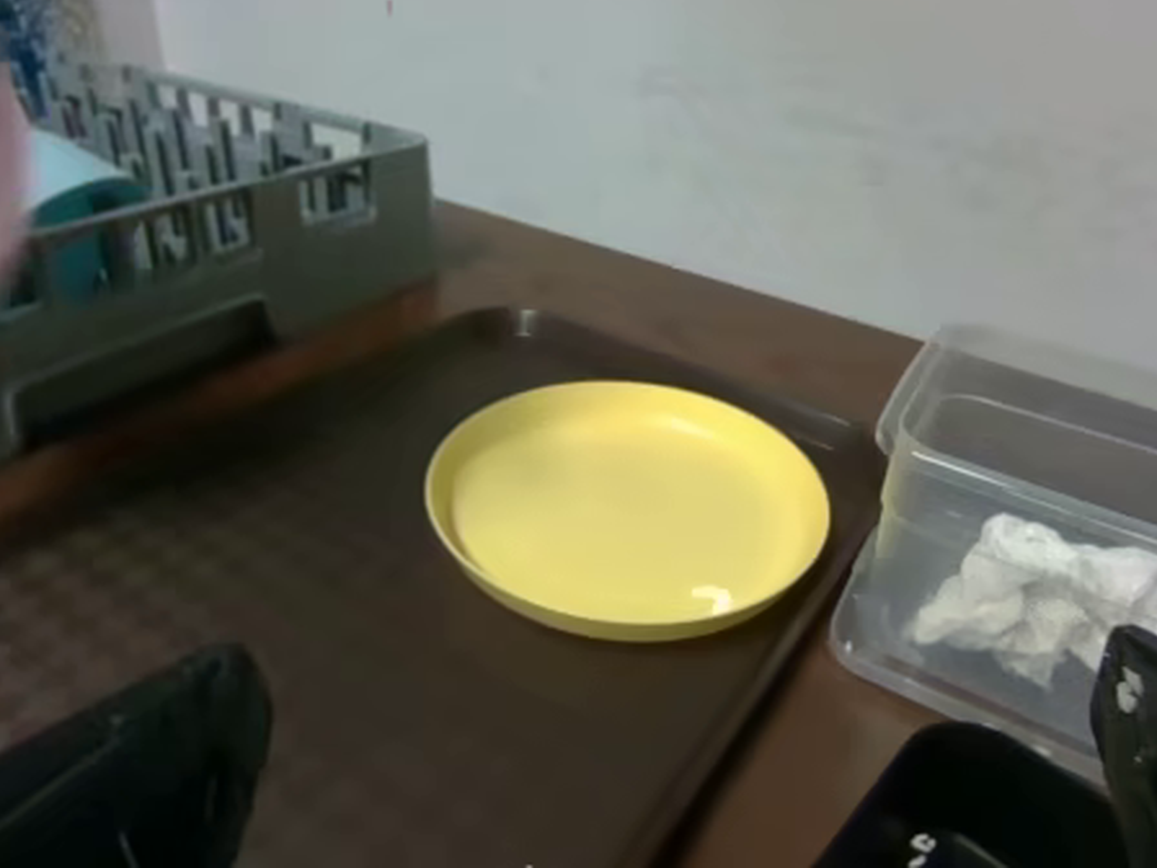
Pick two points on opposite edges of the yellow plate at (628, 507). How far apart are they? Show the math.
Actual size ≈ 18.1 cm
Opposite edges: (430, 511), (827, 511)
Apparent size = 827 − 430 = 397 px
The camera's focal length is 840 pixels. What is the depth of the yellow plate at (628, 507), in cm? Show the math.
Distance = focal length × actual size / apparent size = 840 × 18.1 / 397 = 38.3 cm
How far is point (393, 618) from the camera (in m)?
0.33
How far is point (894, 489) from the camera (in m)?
0.29
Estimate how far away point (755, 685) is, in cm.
31.3
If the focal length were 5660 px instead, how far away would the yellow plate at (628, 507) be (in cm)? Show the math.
Distance = focal length × actual size / apparent size = 5660 × 18.1 / 397 = 258.1 cm
